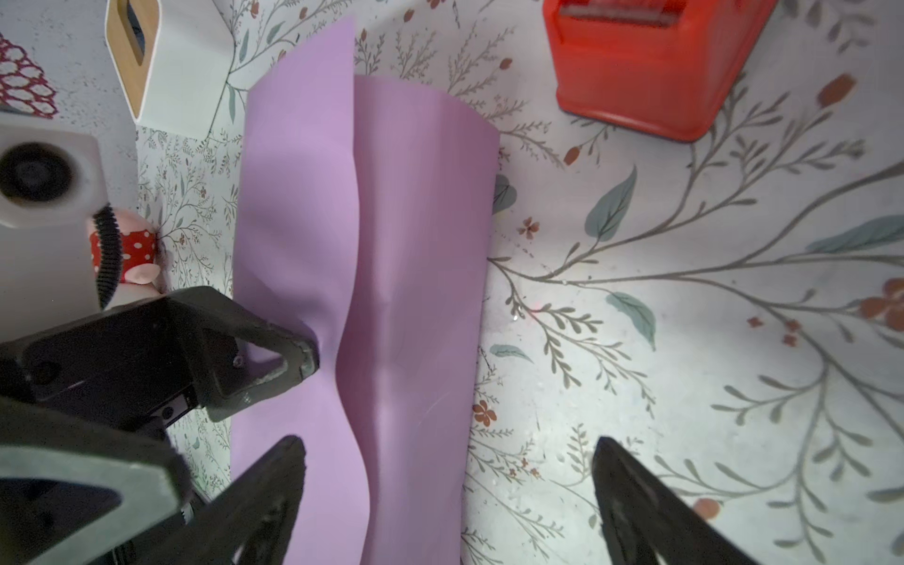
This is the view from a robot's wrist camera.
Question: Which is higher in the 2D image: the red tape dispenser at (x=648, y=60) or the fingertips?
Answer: the red tape dispenser at (x=648, y=60)

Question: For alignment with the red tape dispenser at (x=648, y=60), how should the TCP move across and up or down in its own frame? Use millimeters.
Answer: right by 57, up by 99

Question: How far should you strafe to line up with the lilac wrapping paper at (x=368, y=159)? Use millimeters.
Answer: left by 31

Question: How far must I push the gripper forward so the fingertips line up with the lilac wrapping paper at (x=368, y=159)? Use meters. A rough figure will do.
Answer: 0.06

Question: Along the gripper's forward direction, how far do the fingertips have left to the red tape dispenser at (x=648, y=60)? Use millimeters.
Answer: 46

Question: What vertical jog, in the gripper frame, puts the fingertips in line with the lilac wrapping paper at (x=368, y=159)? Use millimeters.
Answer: up by 72

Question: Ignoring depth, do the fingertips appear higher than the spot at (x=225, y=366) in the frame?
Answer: no

